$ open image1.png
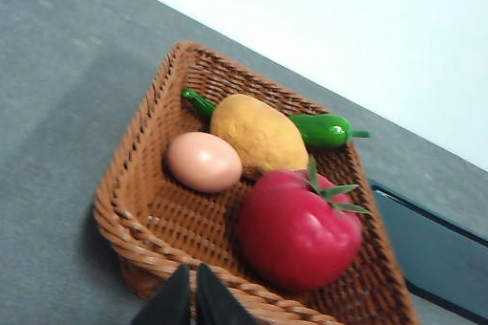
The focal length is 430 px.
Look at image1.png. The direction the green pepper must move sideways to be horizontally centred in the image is left.
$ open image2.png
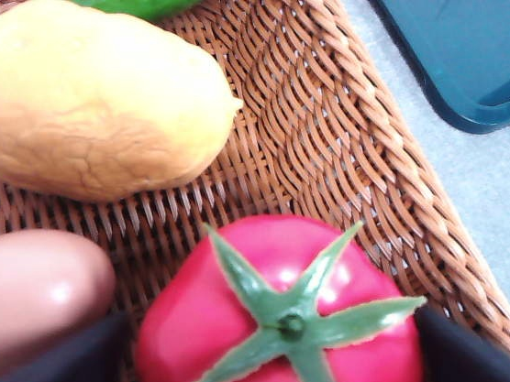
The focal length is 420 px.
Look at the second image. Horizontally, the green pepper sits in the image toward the left.
